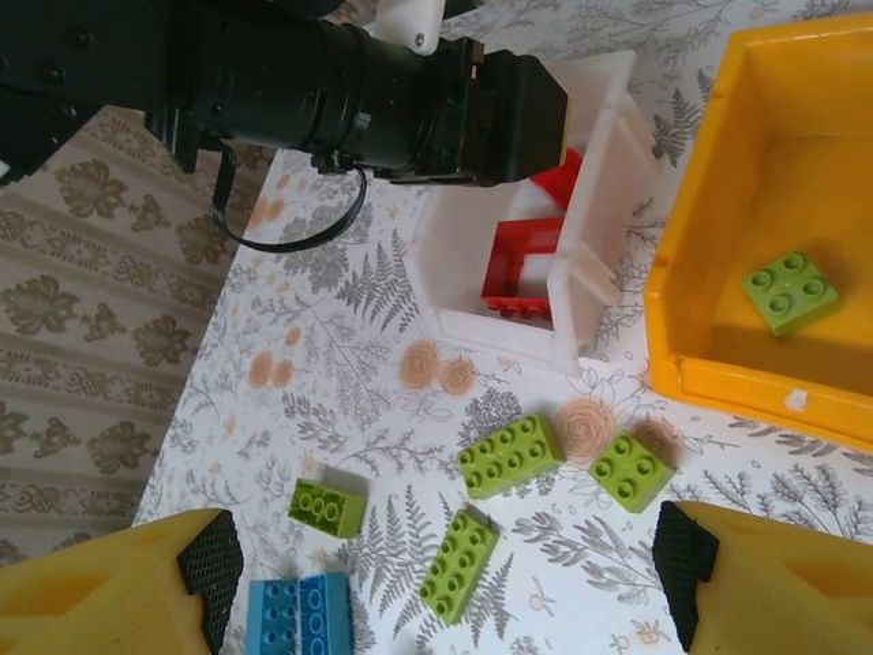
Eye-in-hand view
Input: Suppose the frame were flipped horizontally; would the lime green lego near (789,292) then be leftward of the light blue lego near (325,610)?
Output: Yes
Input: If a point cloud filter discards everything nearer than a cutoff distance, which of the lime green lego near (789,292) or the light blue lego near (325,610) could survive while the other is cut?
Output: The light blue lego
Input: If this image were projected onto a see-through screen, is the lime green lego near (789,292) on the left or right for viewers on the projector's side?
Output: Right
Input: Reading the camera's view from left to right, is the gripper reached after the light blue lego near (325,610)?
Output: Yes
